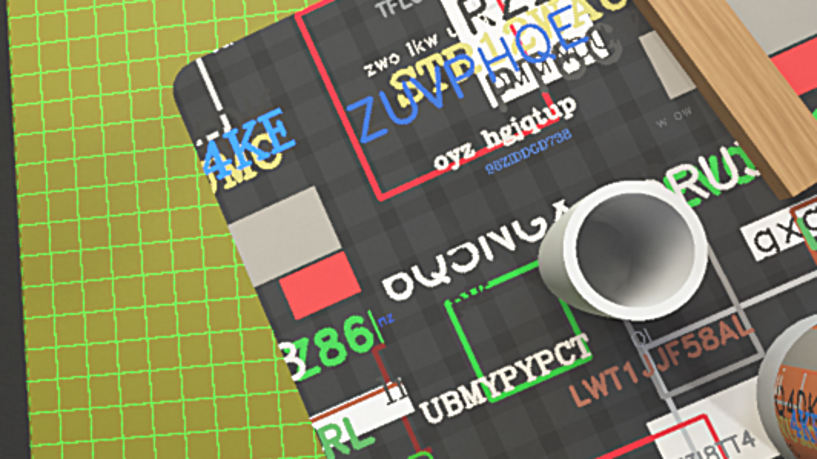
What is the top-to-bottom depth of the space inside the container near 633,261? 61 millimetres
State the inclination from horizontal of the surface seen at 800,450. 90 degrees
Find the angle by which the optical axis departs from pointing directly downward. 5 degrees
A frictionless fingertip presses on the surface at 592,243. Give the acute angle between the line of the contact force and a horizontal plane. 90 degrees
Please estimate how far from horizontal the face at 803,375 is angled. 90 degrees
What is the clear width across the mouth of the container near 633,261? 33 millimetres
